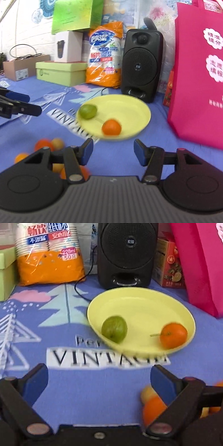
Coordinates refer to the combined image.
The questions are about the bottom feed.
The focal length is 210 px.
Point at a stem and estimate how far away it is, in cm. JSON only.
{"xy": [157, 335], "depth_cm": 34.3}
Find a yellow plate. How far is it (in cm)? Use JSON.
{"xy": [147, 305], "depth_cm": 42.6}
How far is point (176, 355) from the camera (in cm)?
31.0
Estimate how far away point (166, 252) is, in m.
0.48
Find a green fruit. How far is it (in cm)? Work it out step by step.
Position in the image: (114, 328)
Edge pixels: (103, 322), (126, 334)
Span in the image = √((126 − 103)² + (334 − 322)²) = 26 px
Physical span ≈ 4.1 cm
Depth = focal length × physical span ÷ span in the image = 210 × 4.1 ÷ 26 = 33.1 cm
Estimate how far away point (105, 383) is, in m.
0.26
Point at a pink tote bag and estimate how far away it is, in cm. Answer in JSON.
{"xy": [217, 243], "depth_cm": 39.3}
